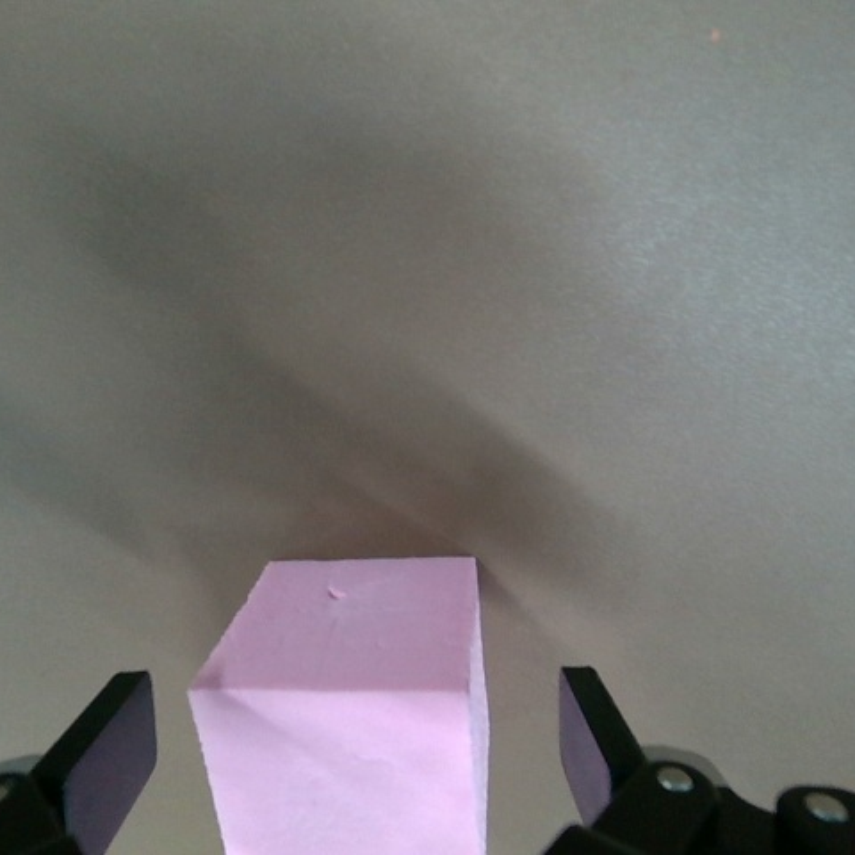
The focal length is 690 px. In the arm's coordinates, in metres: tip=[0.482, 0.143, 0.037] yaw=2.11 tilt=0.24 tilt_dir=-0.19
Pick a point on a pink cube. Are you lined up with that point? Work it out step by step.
Pink cube: pixel (353, 713)
Going straight down, the gripper lands at: (357, 681)
Offset right in the picture ≈ 0.004 m
Offset up in the picture ≈ 0.007 m (as if seen from straight overhead; perspective puts the point's pixel below the landing spot)
Picture right, in the arm's axes = (cos(yaw), sin(yaw)) = (cos(2.11), sin(2.11)) = (-0.513, 0.858)
Picture up, in the arm's axes = (-sin(yaw), cos(yaw)) = (-0.858, -0.513)
Move = offset right × picture right + offset up × picture up = 0.004 × (-0.513, 0.858) + 0.007 × (-0.858, -0.513) = (-0.008, 0.000) m
Target = tip + move = (0.482, 0.143) + (-0.008, 0.000) = (0.474, 0.143) m
Distance to move = √((-0.008)² + 0.000²) = 0.008 m
Lined up (within 0.02 m)? 0.008 < 0.02, so yes
